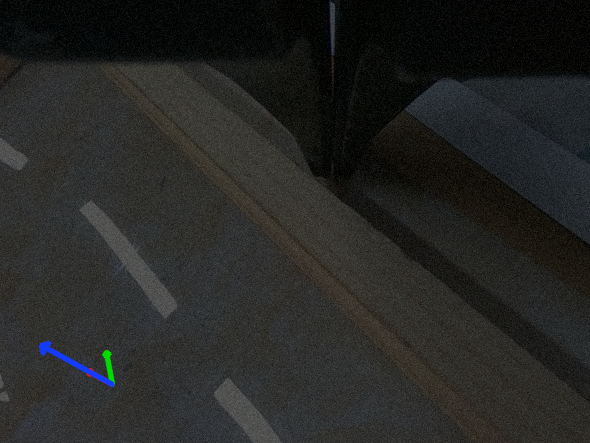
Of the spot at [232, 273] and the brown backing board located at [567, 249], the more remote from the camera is the spot at [232, 273].
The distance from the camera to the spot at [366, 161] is 14.8 cm.
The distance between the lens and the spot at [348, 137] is 11.0 cm.
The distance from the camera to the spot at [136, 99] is 20.6 cm.
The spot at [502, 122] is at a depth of 13.3 cm.
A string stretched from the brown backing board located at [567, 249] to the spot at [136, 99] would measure 16.6 cm.
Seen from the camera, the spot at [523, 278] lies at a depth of 11.4 cm.
